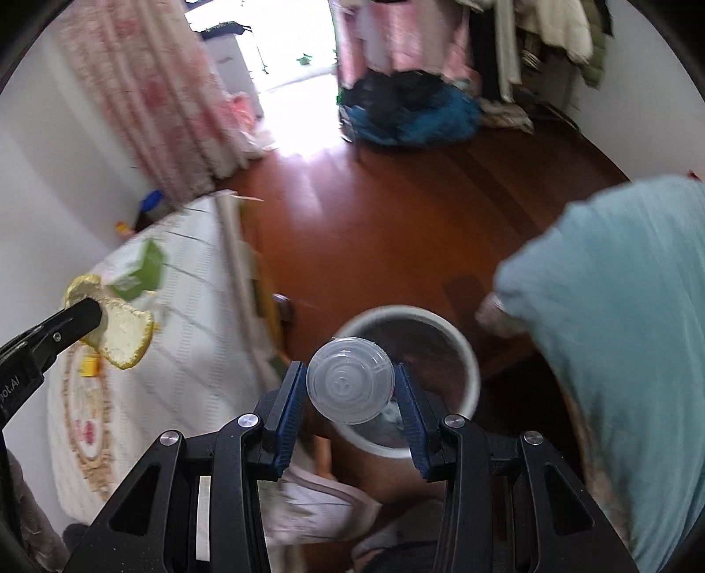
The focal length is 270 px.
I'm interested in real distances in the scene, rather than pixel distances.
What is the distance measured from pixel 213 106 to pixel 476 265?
1213mm

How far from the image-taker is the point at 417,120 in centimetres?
88.6

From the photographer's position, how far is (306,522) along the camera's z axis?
241 mm

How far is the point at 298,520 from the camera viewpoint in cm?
24.0

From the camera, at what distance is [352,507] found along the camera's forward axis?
0.999 feet

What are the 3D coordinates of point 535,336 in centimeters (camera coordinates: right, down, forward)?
(19.0, 3.8, 23.1)

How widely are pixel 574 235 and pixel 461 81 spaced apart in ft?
3.69

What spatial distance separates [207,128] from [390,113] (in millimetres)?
806

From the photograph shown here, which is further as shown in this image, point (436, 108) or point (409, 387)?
point (436, 108)

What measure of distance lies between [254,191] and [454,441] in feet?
4.00

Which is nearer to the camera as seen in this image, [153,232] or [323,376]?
[323,376]

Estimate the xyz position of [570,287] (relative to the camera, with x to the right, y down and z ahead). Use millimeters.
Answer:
(205, -12, 192)

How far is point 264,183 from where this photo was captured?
1.09m

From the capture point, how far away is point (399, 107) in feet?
2.77

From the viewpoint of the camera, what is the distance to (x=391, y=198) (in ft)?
3.03

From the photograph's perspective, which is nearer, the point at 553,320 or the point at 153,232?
the point at 553,320

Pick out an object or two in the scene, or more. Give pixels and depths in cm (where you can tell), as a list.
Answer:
- bin (472,375): 38.0 cm
- clear ribbed plastic cup (350,379)

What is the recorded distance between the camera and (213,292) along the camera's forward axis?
328mm
